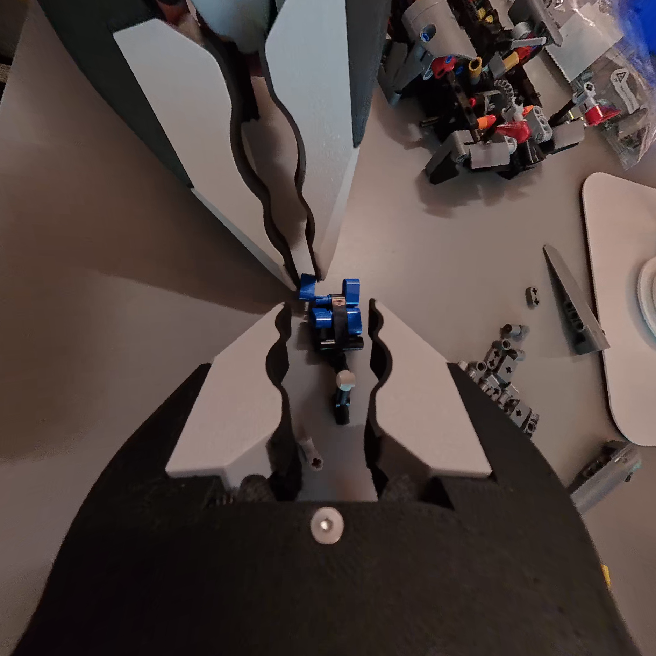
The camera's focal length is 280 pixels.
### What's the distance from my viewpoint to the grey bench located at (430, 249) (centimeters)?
Approx. 19.1 cm.

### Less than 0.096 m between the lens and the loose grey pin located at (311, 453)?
No.

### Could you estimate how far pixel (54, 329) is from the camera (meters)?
Approx. 0.129 m.

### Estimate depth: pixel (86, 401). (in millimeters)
Approx. 128 mm.

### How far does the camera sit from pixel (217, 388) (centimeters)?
Approx. 8.3 cm.

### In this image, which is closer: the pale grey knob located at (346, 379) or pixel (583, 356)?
The pale grey knob located at (346, 379).

